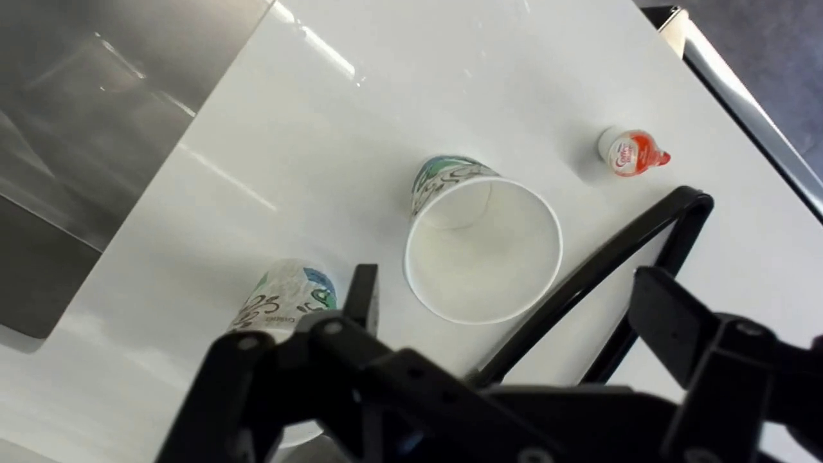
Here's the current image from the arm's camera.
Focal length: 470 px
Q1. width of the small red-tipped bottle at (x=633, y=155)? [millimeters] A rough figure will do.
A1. About 40 mm.

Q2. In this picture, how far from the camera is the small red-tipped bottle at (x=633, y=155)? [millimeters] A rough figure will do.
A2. It's roughly 332 mm from the lens.

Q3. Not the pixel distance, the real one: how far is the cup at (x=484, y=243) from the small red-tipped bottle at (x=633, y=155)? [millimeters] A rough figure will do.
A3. Estimated: 121 mm.

